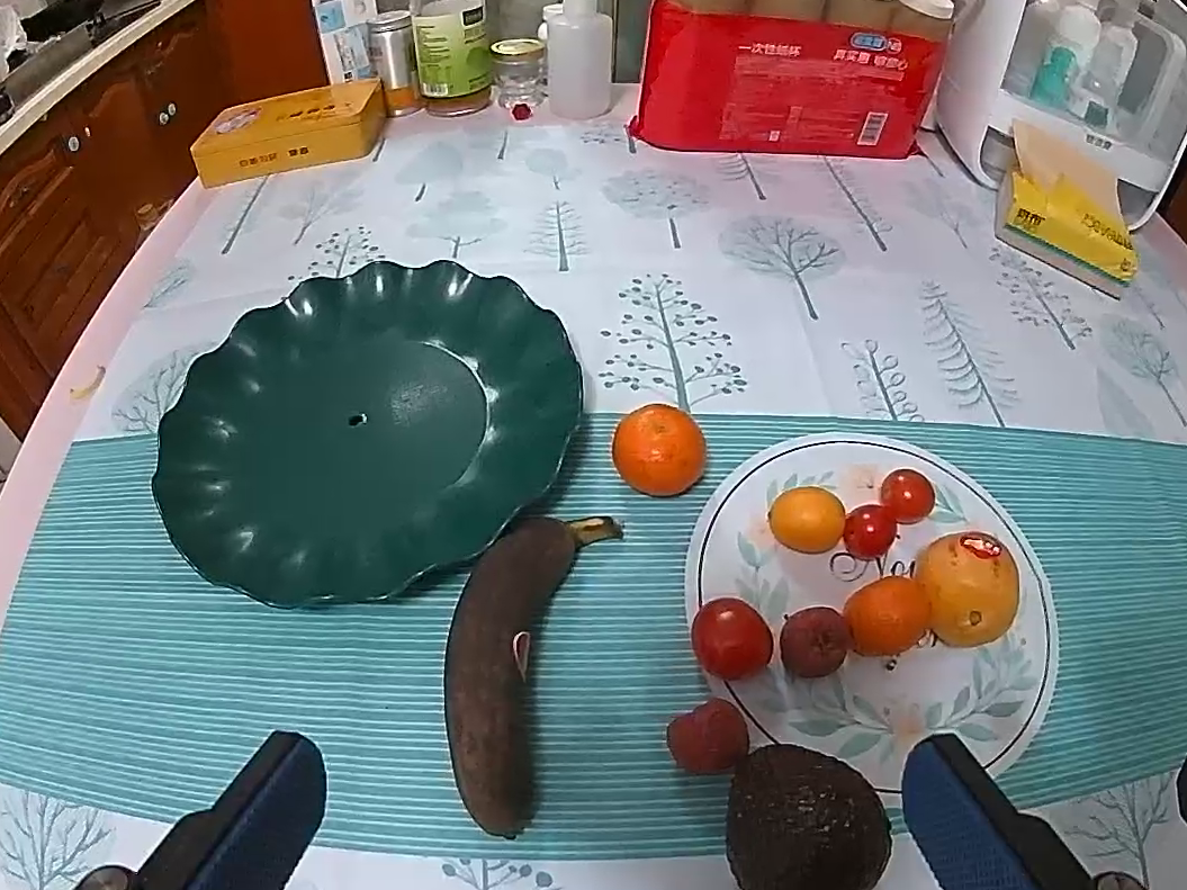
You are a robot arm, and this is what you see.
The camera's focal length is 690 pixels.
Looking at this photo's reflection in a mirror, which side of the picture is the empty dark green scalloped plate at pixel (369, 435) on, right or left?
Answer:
right
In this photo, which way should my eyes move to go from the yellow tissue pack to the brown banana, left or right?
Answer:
left
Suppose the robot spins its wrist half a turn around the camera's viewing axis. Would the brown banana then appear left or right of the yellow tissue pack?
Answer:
right
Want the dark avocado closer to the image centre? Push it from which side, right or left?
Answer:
right
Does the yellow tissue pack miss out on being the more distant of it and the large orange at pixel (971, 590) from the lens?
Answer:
no
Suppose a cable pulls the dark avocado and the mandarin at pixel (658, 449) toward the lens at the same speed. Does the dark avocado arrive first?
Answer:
yes
